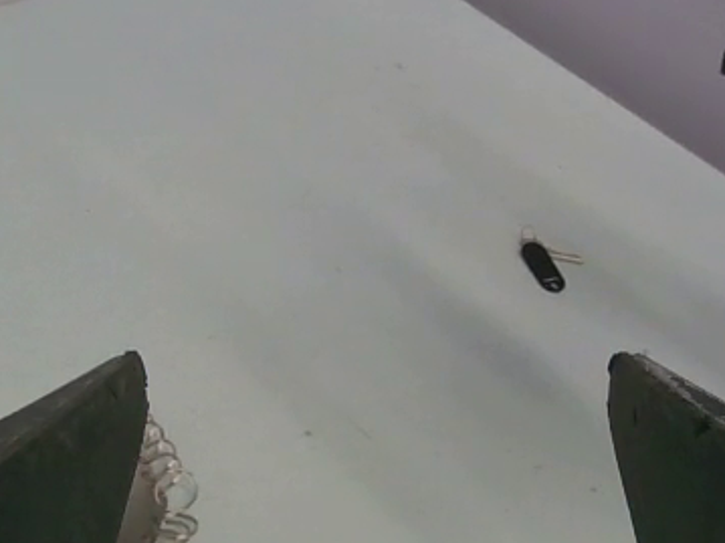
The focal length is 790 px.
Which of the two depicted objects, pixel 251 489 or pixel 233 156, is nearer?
pixel 251 489

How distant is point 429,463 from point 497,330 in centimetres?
12.8

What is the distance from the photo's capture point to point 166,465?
428 mm

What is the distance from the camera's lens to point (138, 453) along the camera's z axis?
0.484 feet

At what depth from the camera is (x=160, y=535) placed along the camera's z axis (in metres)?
0.401

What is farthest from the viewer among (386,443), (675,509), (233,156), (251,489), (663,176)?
(663,176)

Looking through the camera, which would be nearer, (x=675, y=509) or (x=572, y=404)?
(x=675, y=509)

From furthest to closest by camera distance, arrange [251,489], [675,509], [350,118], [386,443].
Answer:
[350,118], [386,443], [251,489], [675,509]

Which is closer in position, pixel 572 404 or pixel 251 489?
pixel 251 489

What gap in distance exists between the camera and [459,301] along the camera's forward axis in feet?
1.864

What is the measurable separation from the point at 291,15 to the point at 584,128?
0.305 metres

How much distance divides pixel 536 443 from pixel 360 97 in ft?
1.158

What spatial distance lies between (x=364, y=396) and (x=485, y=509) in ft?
0.326

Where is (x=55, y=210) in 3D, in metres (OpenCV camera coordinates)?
(-0.204, -0.040, 0.529)

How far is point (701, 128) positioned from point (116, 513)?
0.844 m

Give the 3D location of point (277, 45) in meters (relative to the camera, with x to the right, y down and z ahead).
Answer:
(-0.077, -0.207, 0.727)

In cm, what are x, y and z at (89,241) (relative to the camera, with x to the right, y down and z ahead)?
(-17.8, -2.0, 51.9)

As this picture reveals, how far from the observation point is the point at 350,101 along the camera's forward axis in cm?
69.7

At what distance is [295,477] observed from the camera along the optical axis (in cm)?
44.3

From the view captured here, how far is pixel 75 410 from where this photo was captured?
0.385ft

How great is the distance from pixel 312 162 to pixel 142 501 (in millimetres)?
311

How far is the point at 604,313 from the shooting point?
0.597 meters

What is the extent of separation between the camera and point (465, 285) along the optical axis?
580 mm
